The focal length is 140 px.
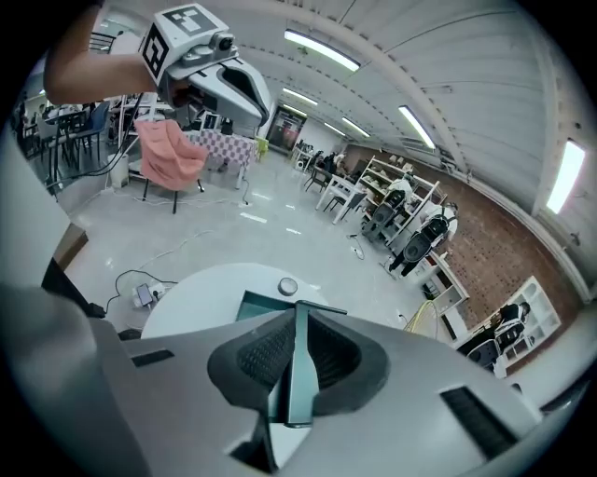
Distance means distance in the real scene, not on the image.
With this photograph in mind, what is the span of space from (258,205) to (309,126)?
5353mm

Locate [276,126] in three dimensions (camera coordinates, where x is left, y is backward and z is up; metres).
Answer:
(1.013, -5.012, 4.907)

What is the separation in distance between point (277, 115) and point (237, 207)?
5599 millimetres

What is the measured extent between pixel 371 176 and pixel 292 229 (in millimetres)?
4780

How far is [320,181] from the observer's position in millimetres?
3995

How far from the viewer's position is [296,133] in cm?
523.8

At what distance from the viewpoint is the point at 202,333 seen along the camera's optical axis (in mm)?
51

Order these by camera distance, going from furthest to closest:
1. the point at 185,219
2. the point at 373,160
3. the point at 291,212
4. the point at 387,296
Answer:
1. the point at 373,160
2. the point at 291,212
3. the point at 387,296
4. the point at 185,219

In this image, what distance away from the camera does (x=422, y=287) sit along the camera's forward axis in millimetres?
2812

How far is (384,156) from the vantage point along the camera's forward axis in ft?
15.273

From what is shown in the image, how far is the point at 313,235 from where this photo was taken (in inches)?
90.57

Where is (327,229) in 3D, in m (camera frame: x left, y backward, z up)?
(-0.528, -2.687, 0.225)

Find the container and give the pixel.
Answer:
[265, 305]

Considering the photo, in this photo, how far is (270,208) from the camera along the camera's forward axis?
2351 millimetres

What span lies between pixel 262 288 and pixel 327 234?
7.314 feet

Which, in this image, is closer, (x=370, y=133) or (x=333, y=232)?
(x=333, y=232)

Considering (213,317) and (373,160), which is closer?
(213,317)

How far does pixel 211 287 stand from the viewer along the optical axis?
1.101 feet
